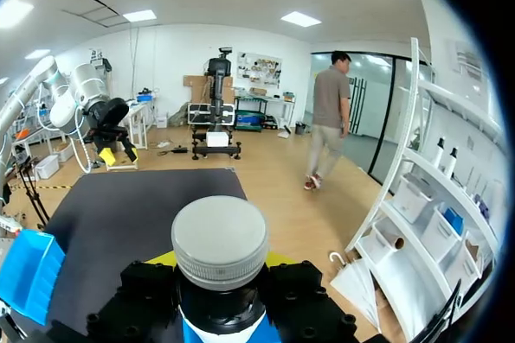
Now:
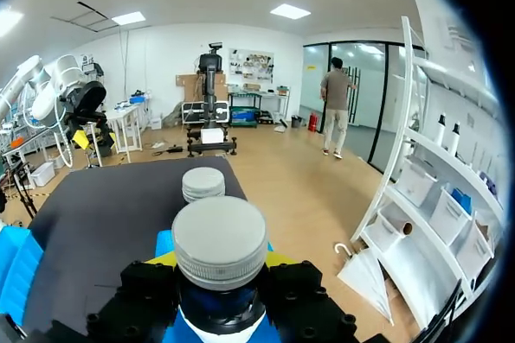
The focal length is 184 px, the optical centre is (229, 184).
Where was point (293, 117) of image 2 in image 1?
[297, 124]
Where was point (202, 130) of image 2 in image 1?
[208, 133]
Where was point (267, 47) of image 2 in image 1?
[276, 52]
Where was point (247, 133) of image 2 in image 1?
[251, 137]
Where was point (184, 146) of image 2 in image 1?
[189, 147]
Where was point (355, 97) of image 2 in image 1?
[359, 107]
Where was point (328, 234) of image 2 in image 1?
[324, 243]
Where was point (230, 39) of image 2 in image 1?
[239, 42]
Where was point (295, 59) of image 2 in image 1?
[303, 65]
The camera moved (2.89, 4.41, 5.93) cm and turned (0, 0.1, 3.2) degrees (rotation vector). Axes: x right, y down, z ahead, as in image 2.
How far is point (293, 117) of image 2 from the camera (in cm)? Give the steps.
Same point in image 1: (297, 124)
Lens distortion: too large to triangulate
Depth by eye ≈ 390.5 cm
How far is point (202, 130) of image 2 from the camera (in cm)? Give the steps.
Same point in image 1: (208, 133)
Lens distortion: small
Corrected for the turn = (208, 133) rotated by (0, -0.1, -3.2) degrees = (205, 134)
Disparity in y = 134 − 130 = 4 px, too small to triangulate
Depth by eye ≈ 238.2 cm
